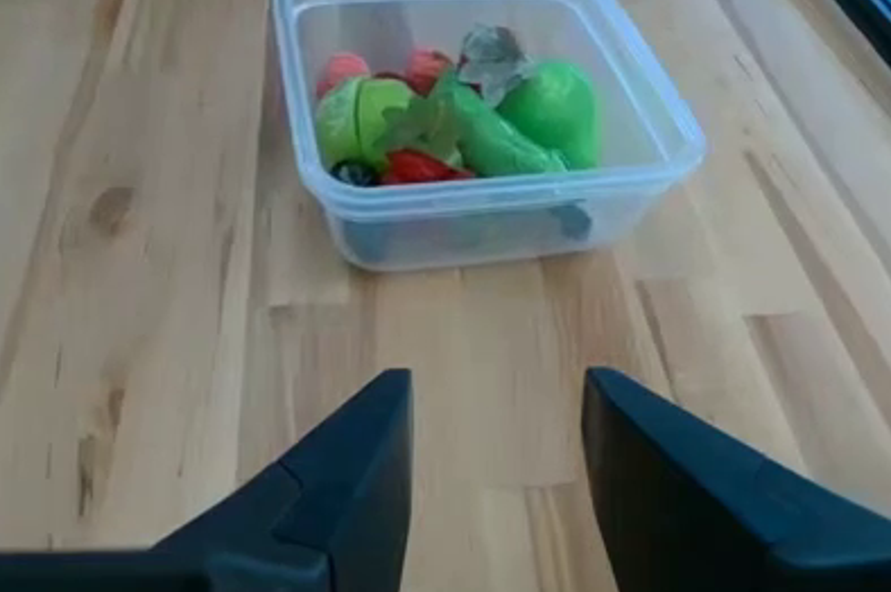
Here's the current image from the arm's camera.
Q: I need to center on the bright green rounded toy vegetable at [548, 105]. Shift left or right?
a. right
b. left
A: a. right
Q: What is the distance between the camera and the bright green rounded toy vegetable at [548, 105]?
a. 57.3 centimeters
b. 34.9 centimeters
c. 21.3 centimeters
A: b. 34.9 centimeters
